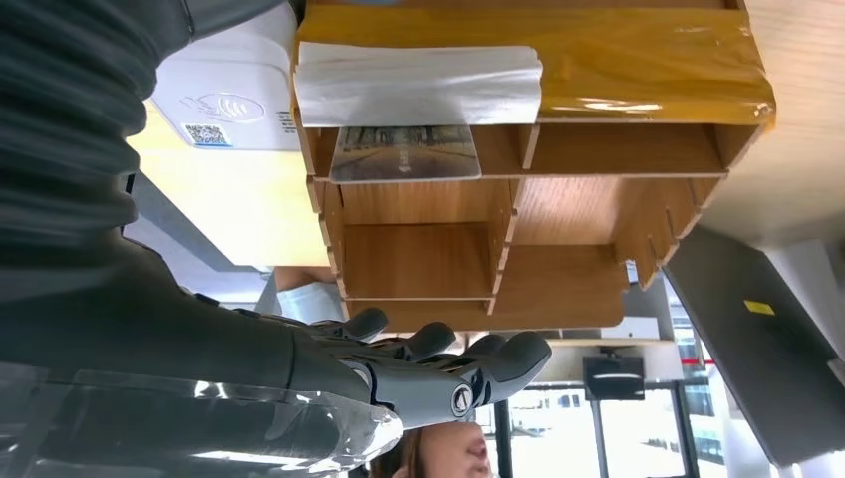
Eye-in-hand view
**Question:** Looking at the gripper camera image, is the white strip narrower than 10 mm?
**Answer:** no

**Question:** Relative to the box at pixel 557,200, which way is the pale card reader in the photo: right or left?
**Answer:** left

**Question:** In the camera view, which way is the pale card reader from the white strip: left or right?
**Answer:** left

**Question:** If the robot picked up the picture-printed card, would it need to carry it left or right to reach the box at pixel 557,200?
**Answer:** right

